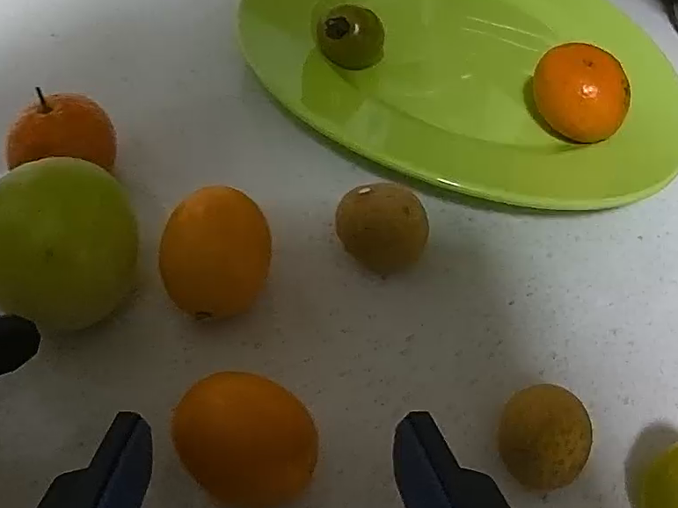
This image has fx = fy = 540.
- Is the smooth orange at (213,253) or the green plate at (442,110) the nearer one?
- The smooth orange is nearer the lens.
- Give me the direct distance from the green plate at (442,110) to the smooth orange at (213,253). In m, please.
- Best guess: 0.121 metres.
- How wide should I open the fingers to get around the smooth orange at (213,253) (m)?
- I'd say 0.031 metres.
